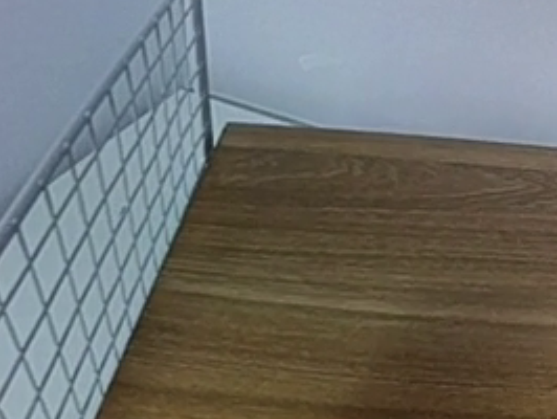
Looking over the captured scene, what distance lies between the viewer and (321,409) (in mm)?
172

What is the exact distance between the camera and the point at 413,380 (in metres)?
0.177

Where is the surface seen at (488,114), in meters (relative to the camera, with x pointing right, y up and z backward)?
(0.181, 0.082, -0.599)

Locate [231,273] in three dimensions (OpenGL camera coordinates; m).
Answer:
(-0.014, -0.019, -0.211)

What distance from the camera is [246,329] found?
0.194 metres

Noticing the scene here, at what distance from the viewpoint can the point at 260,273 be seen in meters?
0.211

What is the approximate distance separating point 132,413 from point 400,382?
0.223 ft

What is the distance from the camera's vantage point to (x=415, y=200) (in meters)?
0.235

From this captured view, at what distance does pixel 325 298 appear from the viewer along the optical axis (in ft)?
0.663

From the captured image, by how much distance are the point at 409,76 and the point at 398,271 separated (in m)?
0.458

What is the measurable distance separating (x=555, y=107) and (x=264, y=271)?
40.3 cm

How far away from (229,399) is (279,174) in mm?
95

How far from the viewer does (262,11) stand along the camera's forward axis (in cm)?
71.8

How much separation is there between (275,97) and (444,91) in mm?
213

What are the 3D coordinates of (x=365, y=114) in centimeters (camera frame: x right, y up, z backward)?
(8.5, 9.4, -70.1)

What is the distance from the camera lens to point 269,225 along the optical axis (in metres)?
0.228

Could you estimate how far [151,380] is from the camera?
0.181 metres

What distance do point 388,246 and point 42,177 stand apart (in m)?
0.115
